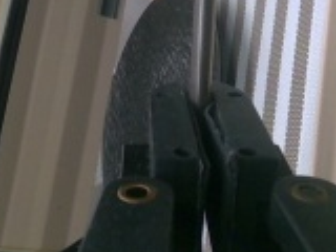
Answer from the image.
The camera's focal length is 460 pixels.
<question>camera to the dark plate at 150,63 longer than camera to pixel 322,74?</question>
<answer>Yes</answer>
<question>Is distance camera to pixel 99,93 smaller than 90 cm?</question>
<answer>No</answer>
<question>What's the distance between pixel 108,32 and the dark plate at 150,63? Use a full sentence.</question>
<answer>The estimated distance from the dark plate at 150,63 to pixel 108,32 is 1115 mm.</answer>
